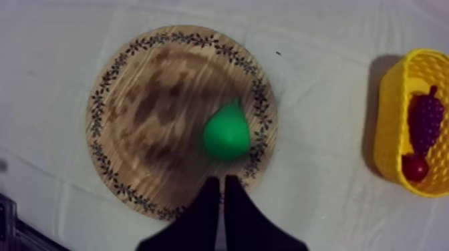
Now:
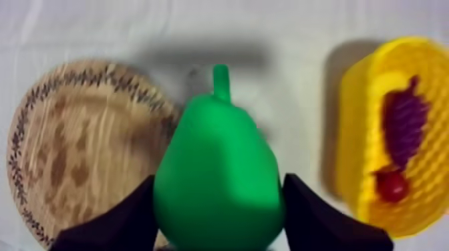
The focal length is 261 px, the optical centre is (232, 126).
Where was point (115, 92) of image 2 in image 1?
[217, 54]
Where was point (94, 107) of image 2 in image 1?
[195, 62]
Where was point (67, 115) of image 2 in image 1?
[167, 65]
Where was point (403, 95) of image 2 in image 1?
[426, 97]
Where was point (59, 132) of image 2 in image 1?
[155, 77]
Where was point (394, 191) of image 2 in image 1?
[418, 169]
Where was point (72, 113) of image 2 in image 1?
[172, 64]
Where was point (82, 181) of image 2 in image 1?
[167, 122]
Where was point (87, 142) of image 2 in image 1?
[181, 89]
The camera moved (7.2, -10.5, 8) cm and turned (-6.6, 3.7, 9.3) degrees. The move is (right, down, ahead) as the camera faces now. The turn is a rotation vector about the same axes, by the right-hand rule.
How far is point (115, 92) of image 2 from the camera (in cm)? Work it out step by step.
In image 1: (217, 54)
Lens distortion: too large to triangulate
Depth ≈ 28.8 cm
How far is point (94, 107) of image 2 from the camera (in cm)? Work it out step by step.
In image 1: (195, 62)
Lens distortion: too large to triangulate
Depth ≈ 29.2 cm
